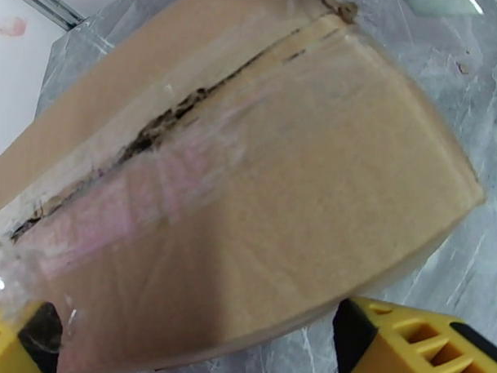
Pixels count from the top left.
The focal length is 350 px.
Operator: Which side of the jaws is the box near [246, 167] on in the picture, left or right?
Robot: right
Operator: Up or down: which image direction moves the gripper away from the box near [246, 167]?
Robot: down
